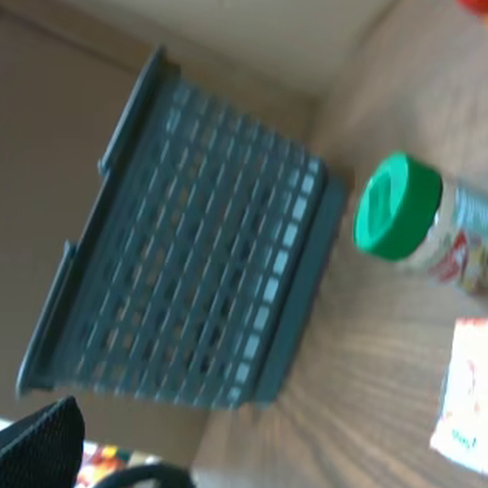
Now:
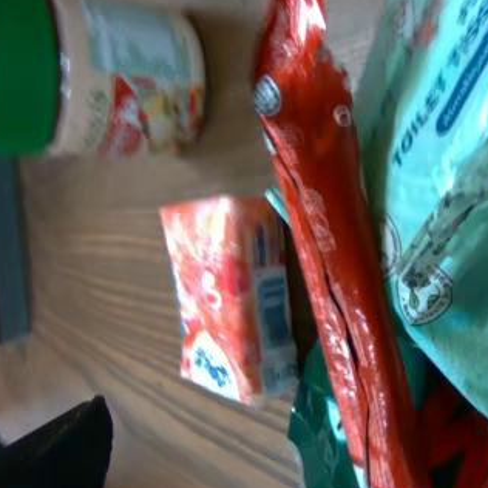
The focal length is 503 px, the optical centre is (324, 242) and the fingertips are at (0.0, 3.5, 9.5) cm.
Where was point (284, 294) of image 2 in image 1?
out of view
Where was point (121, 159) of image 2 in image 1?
[434, 284]
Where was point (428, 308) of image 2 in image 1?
out of view
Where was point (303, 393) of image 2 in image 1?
out of view
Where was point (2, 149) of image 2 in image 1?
[381, 252]
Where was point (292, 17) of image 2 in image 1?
out of view
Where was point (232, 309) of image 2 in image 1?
out of view
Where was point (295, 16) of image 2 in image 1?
out of view
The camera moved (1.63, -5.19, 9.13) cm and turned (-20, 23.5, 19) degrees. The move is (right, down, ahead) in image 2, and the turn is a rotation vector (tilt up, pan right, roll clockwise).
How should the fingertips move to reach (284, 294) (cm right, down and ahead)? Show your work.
In image 1: out of view, so can't triangulate
Depth ~ 18.3 cm
Right of the camera = (x - centre x) * depth / focal length = (284 - 324) * 18.3 / 503 = -1.5 cm
Down from the camera = (y - centre y) * depth / focal length = (294 - 242) * 18.3 / 503 = 1.9 cm
From the fingertips = (right, down, depth) - fingertips = (-1.5, 1.9, 18.3) - (0.0, 3.5, 9.5) = (-1.5, -1.6, 8.8) cm
Would closing now pinch that exact spot? no
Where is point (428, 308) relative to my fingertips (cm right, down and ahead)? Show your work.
In image 1: out of view, so can't triangulate
Depth ~ 9.7 cm
Right of the camera = (x - centre x) * depth / focal length = (428 - 324) * 9.7 / 503 = 2.0 cm
Down from the camera = (y - centre y) * depth / focal length = (308 - 242) * 9.7 / 503 = 1.3 cm
From the fingertips = (right, down, depth) - fingertips = (2.0, 1.3, 9.7) - (0.0, 3.5, 9.5) = (2.0, -2.2, 0.2) cm
Would closing now pinch that exact spot? no
